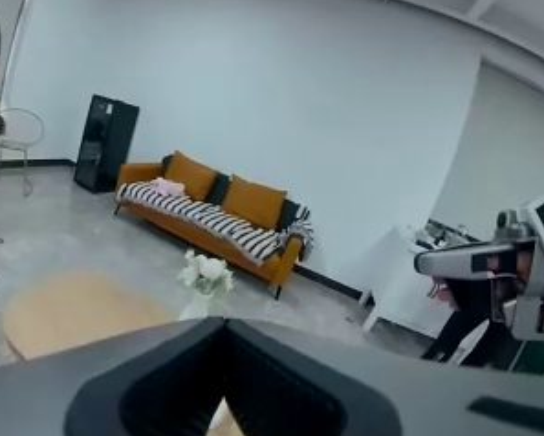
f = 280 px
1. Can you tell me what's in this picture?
A tilted view of a pale-walled room with a sofa, a black cabinet, white flowers and some robotic equipment on the right, seen past a dark gripper.
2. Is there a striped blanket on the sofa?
Yes, there is
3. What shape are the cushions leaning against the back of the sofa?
Roughly square
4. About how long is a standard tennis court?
A standard tennis court is about 23.8 metres long.
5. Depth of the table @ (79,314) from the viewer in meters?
approximately 0.75 meters
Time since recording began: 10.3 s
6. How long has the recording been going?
10.3 seconds
